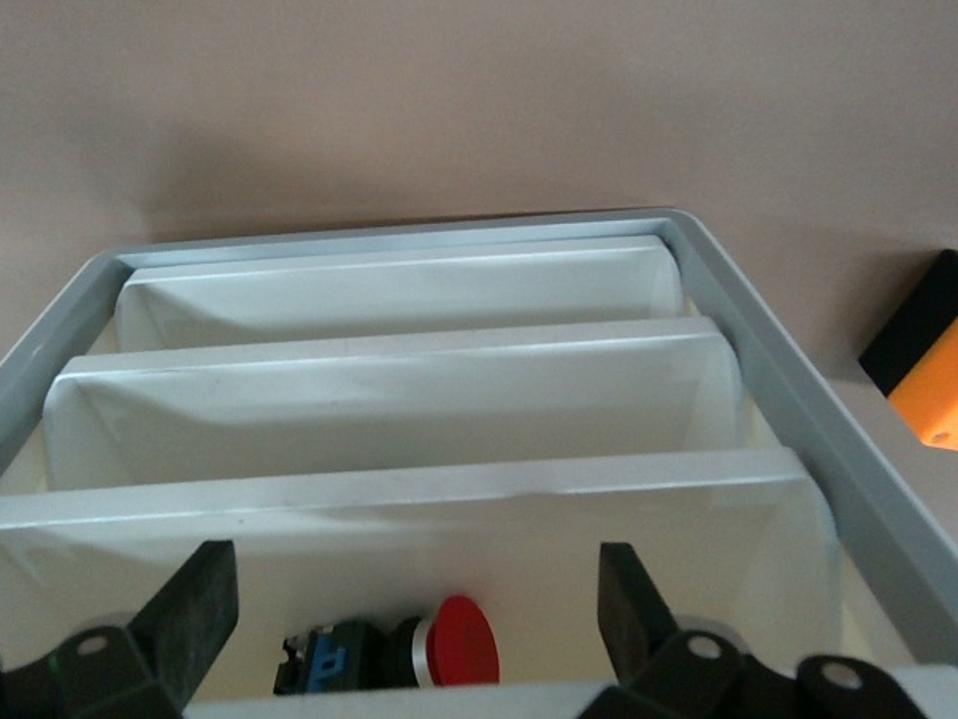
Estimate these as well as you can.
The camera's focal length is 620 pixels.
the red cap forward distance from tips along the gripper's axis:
0.037 meters
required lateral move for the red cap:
Right
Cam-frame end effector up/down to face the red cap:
Down
